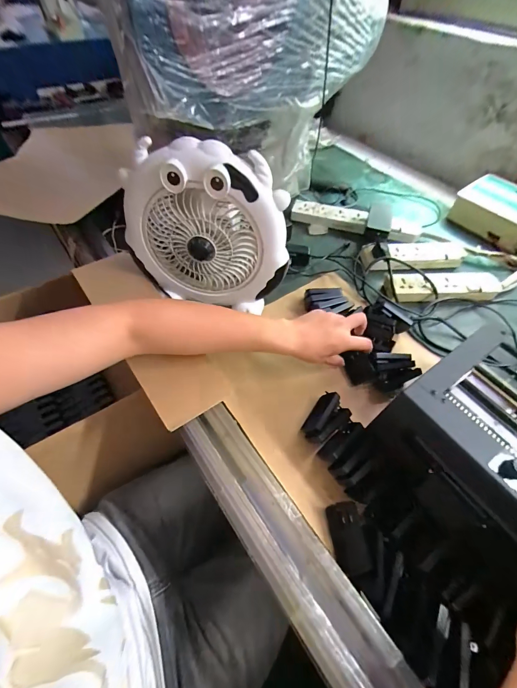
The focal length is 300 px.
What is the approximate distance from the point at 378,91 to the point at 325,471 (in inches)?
44.60

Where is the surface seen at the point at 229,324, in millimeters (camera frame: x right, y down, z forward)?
(-40, -27, 407)

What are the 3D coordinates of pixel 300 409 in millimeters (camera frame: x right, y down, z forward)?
(67, 105, 469)

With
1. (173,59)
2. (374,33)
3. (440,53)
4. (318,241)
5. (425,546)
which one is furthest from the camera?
(440,53)

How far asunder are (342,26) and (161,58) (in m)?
0.293

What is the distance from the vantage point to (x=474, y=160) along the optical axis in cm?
82.9

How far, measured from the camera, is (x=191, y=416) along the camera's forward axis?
40.3cm

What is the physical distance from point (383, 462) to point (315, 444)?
0.328 ft

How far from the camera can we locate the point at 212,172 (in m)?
0.371

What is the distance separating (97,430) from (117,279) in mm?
280

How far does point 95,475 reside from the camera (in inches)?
21.18

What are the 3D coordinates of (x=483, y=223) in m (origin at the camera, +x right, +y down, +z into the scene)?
(0.540, -0.290, 0.719)

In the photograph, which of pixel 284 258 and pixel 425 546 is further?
pixel 284 258

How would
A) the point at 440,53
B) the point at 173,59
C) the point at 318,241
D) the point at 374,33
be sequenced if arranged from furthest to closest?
1. the point at 440,53
2. the point at 318,241
3. the point at 374,33
4. the point at 173,59

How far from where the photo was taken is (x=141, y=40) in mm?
361

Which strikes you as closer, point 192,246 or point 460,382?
point 460,382

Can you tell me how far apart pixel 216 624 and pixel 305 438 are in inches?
11.09

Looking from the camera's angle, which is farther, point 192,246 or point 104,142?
point 104,142

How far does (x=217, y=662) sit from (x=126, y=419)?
372mm

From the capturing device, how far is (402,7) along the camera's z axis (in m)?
0.825

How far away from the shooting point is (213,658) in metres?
0.389

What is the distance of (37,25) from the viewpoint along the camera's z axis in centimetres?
144.7

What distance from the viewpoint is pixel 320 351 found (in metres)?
0.431
